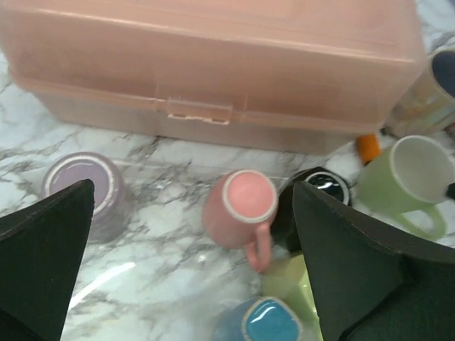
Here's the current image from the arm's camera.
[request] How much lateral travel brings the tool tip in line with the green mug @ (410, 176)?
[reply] right: 10.5 in
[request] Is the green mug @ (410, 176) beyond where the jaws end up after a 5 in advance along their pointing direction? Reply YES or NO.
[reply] YES
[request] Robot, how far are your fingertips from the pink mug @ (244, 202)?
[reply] around 7.7 in
